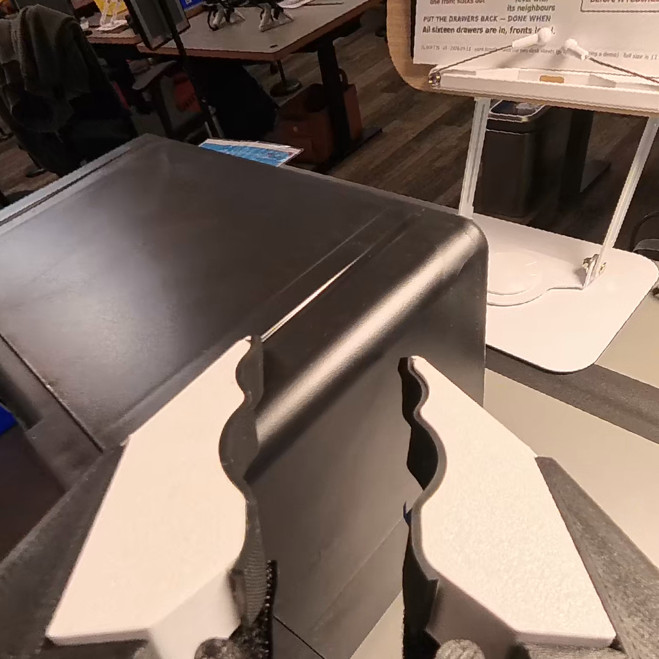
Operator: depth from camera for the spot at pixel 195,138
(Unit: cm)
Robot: 318.3
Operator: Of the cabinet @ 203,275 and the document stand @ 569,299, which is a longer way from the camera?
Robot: document stand
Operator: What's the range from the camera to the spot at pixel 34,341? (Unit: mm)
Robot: 186
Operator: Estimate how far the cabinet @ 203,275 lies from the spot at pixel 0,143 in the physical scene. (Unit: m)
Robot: 5.646
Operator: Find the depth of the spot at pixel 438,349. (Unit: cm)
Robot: 18.4
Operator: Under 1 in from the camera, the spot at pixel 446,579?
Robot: No
